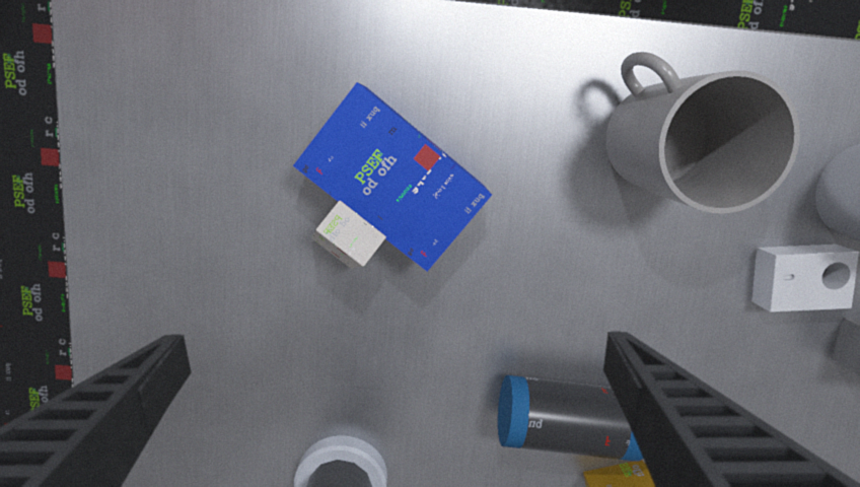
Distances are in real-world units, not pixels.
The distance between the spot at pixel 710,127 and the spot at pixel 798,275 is 15.3 centimeters.
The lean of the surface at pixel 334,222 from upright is 69°.
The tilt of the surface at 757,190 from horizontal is 89°.
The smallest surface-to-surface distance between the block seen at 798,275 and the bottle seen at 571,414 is 11.6 centimeters.
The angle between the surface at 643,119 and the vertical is 1°.
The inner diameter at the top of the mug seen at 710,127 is 8.7 centimeters.
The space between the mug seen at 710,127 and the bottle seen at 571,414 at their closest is 18.3 centimeters.
